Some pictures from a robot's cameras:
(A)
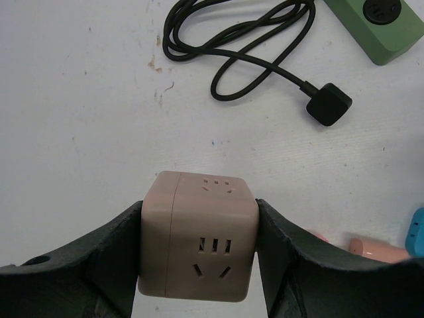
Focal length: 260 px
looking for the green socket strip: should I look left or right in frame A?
Right.
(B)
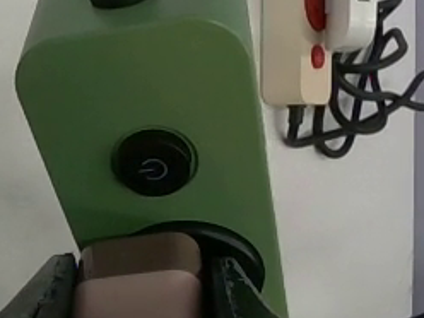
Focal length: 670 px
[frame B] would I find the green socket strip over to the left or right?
Left.
